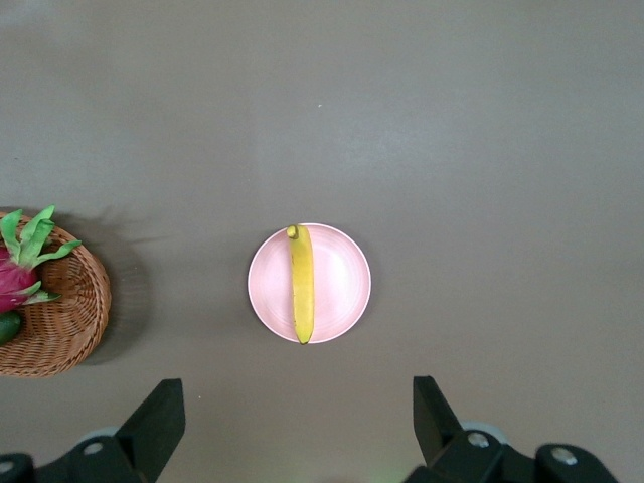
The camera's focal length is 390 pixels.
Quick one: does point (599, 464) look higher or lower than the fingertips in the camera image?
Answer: Lower
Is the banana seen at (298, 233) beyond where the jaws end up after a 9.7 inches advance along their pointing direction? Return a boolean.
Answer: True
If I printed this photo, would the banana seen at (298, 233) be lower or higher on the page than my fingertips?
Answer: Higher
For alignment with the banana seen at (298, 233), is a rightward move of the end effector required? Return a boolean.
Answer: False
